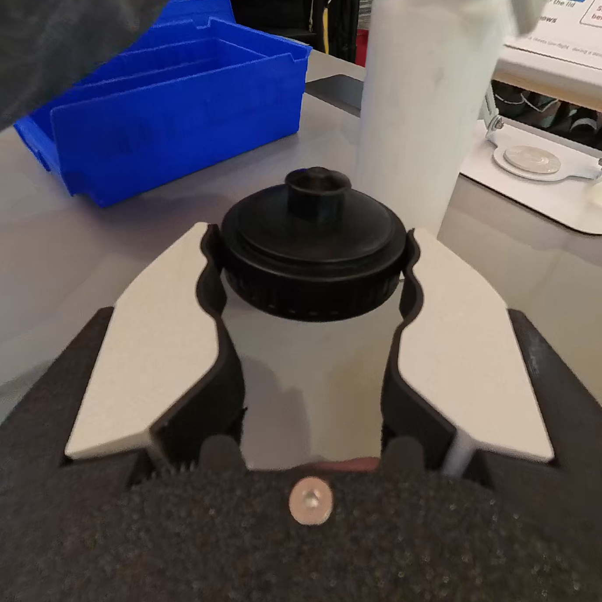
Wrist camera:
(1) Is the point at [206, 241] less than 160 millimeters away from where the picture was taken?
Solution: Yes
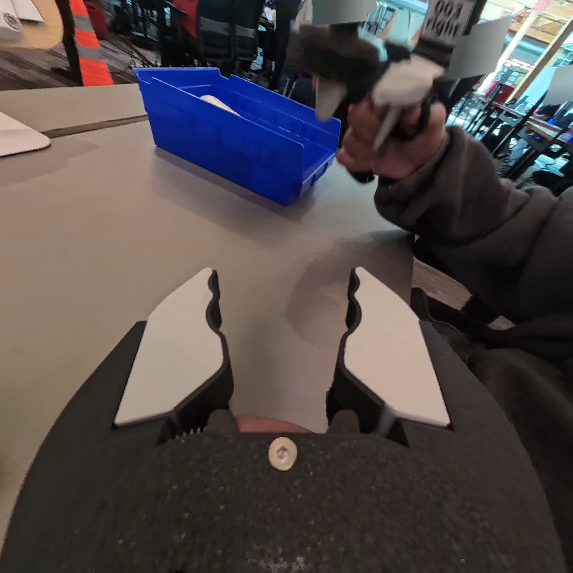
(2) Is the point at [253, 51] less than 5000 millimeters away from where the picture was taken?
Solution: Yes
